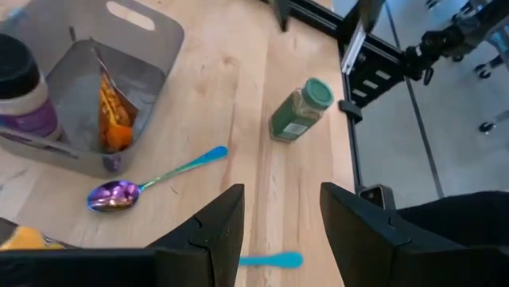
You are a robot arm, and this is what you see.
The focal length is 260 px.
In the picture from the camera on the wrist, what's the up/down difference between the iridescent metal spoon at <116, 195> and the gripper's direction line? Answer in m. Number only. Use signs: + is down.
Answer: +0.08
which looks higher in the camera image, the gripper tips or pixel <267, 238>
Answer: the gripper tips
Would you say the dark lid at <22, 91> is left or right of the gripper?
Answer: left
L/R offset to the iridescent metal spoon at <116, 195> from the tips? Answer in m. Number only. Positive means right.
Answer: -0.15
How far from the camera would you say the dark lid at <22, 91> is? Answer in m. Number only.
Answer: 0.19
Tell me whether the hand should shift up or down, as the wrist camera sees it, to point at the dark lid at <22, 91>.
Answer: up
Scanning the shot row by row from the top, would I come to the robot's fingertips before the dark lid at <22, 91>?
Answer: no
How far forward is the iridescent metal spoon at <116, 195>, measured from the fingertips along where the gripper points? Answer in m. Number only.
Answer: 0.13
